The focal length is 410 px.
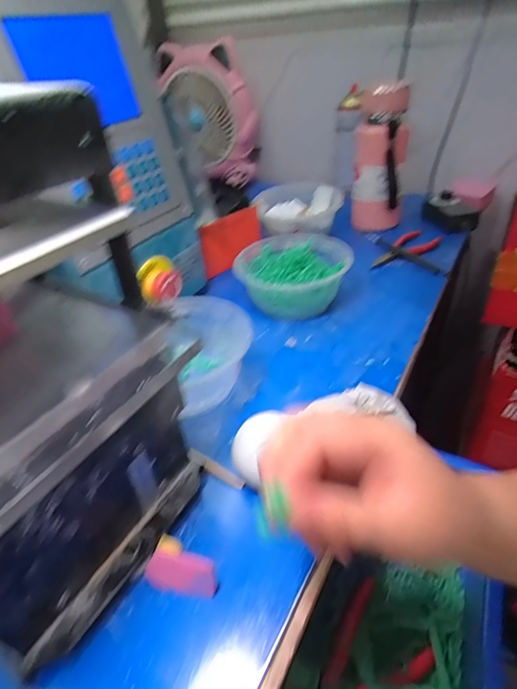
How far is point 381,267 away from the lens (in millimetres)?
558

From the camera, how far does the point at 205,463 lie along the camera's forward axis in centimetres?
32.2

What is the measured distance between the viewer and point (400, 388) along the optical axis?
1.265 feet

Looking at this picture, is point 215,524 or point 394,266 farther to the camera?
point 394,266

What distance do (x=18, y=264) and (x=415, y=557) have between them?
0.679 feet

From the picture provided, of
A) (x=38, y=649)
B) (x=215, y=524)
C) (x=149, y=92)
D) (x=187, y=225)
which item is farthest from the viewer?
(x=187, y=225)

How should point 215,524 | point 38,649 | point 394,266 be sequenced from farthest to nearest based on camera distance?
point 394,266, point 215,524, point 38,649

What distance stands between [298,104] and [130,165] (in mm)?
788

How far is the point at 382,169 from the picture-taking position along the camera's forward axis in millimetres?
595

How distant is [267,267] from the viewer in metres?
0.50

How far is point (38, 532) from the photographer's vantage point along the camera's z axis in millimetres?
200

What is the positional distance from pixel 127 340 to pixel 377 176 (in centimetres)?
52.7

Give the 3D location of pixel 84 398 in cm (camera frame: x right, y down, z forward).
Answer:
(-7.6, 2.4, 17.9)

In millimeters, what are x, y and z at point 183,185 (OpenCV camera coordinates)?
(-85, -180, 461)

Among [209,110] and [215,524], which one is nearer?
[215,524]

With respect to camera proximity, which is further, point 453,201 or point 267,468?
point 453,201

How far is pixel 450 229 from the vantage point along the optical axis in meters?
0.64

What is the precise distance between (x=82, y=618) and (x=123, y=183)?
1.160 ft

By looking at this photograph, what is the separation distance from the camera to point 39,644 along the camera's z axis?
8.88 inches

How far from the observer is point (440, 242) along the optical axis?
0.60 metres

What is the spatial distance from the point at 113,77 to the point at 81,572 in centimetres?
41.3

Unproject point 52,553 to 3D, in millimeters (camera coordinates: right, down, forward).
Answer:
(-110, 111, 216)

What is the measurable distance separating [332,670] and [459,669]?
10.3 centimetres
